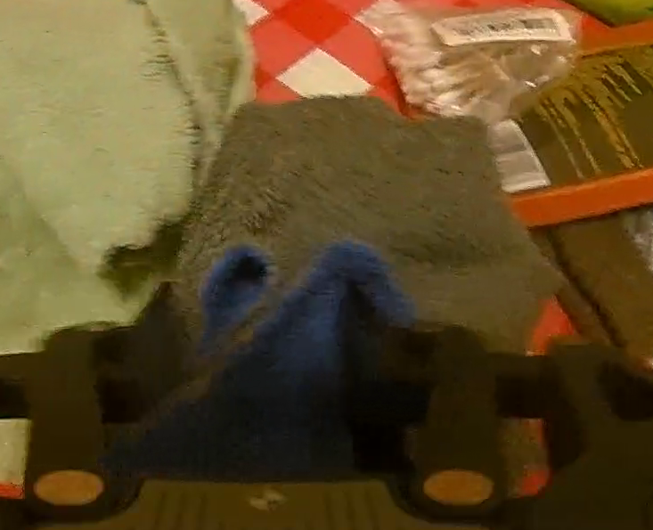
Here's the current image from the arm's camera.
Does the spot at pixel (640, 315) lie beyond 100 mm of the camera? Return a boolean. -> true
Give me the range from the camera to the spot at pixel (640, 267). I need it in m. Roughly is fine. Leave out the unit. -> 0.21
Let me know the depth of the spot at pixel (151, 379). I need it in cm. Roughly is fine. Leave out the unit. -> 10
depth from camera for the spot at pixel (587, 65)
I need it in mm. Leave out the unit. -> 255
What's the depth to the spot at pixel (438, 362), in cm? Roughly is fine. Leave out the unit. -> 10
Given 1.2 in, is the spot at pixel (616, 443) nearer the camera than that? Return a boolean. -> false
